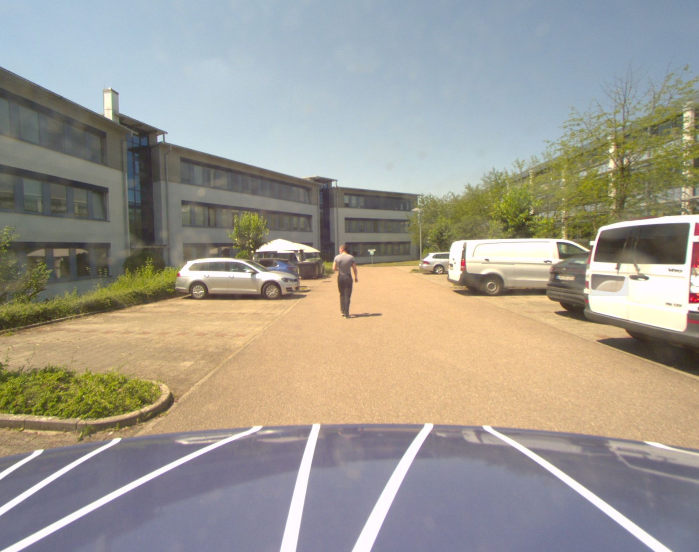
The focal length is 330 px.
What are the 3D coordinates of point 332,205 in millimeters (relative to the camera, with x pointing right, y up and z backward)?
(-2443, 8989, -42114)

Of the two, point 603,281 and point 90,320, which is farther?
point 90,320

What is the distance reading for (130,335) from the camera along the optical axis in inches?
271

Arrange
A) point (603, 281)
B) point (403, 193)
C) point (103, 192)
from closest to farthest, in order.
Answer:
point (603, 281)
point (103, 192)
point (403, 193)

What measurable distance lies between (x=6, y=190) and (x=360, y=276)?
18.8m

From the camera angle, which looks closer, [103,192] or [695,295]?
[695,295]

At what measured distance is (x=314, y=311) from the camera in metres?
9.75

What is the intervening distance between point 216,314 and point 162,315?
5.12 feet

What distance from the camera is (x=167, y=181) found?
72.0 ft

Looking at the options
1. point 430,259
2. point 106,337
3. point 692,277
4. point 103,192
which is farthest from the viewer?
point 430,259

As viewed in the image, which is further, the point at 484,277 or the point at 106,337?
the point at 484,277

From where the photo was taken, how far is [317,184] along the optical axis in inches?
1514

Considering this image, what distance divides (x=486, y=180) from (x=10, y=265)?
33012 millimetres

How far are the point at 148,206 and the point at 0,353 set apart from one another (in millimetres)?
19812

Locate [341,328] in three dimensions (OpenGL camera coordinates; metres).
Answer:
(-0.24, -1.16, -7.54)

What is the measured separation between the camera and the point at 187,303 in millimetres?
11376

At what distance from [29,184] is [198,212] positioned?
1153 cm

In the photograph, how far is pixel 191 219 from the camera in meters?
24.2

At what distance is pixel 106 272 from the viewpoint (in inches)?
709

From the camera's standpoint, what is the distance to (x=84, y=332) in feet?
22.8

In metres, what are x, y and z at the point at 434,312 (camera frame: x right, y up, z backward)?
(2.24, -0.96, -9.42)

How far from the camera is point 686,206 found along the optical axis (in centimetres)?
2245

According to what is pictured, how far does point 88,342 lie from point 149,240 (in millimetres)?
18876
